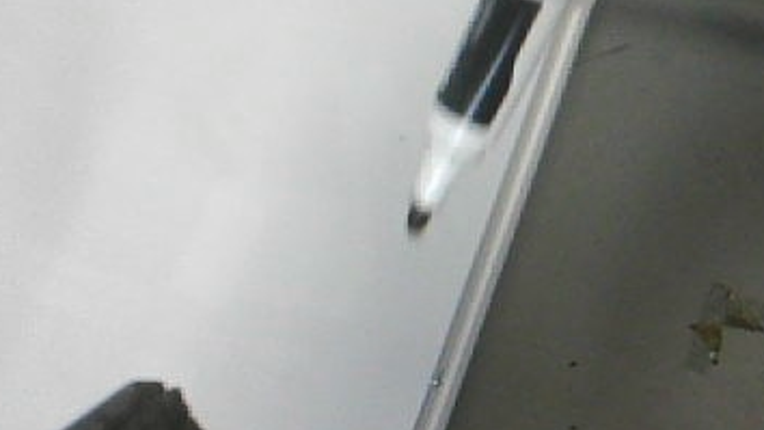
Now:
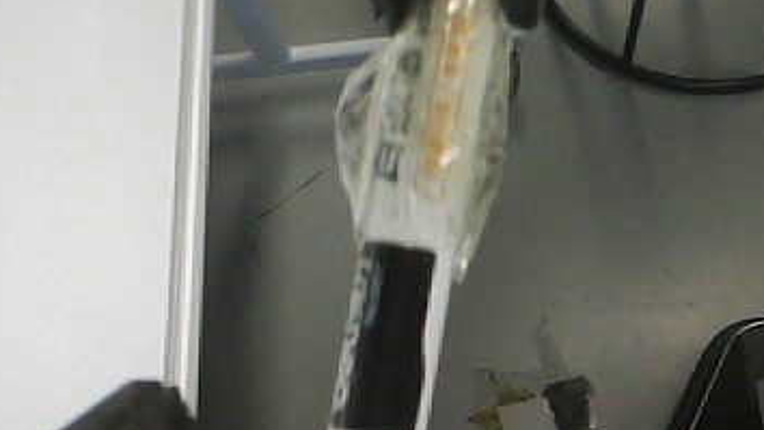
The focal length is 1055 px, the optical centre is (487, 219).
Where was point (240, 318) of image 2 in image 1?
hidden
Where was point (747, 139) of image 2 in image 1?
out of view
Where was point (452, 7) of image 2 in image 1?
moved
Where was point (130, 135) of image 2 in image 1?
out of view
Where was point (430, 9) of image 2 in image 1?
moved
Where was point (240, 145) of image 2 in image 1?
out of view
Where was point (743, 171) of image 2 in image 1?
out of view
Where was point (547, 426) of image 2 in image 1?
out of view
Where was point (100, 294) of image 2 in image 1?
hidden
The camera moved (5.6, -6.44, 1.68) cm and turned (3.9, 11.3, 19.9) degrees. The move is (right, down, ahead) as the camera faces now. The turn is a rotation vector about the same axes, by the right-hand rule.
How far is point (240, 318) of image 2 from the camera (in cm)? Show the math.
Same point in image 1: hidden, so can't triangulate
Depth by eye: about 116.9 cm
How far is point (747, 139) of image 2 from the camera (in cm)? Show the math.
Same point in image 1: out of view, so can't triangulate
Depth by eye: about 120.6 cm
